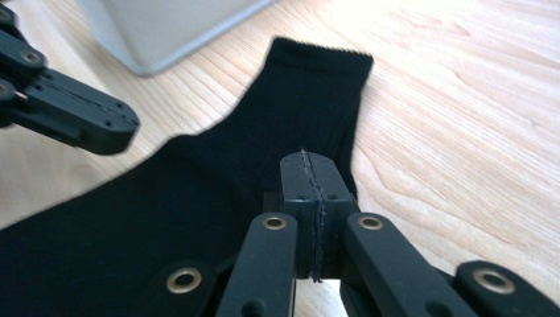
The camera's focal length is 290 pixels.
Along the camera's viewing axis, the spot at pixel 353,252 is 6.6 centimetres out.
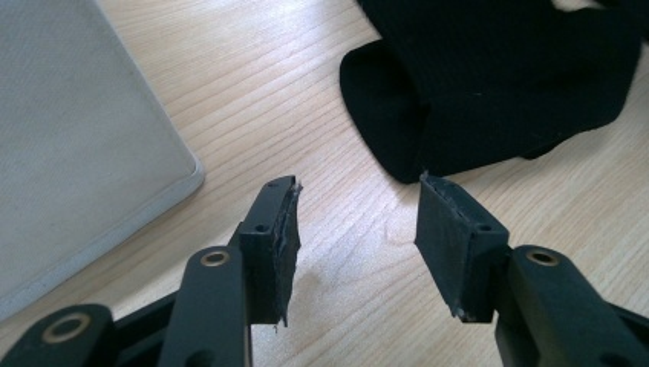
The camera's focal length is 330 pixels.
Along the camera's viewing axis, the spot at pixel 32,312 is 12.5 centimetres out.
